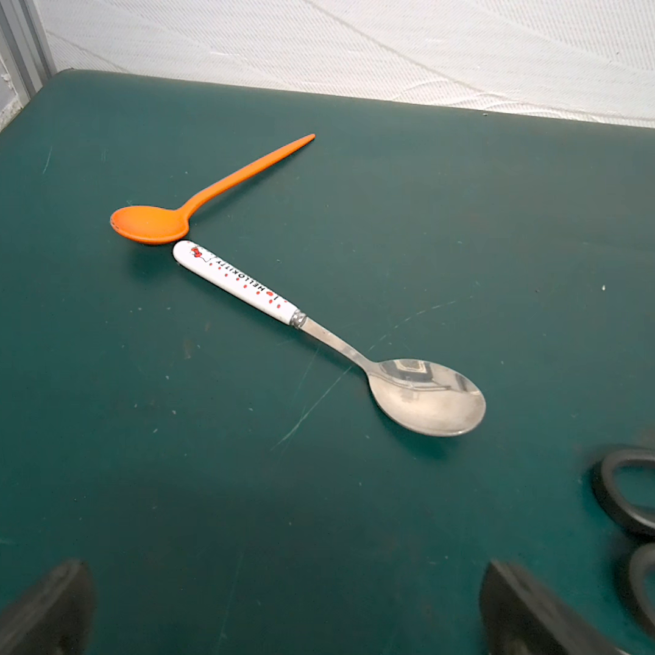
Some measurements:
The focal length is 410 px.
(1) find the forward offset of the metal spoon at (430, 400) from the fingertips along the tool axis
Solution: 8.5 cm
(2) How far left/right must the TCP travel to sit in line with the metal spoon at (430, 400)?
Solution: 6.0 cm to the right
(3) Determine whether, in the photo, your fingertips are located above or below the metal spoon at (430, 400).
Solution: below
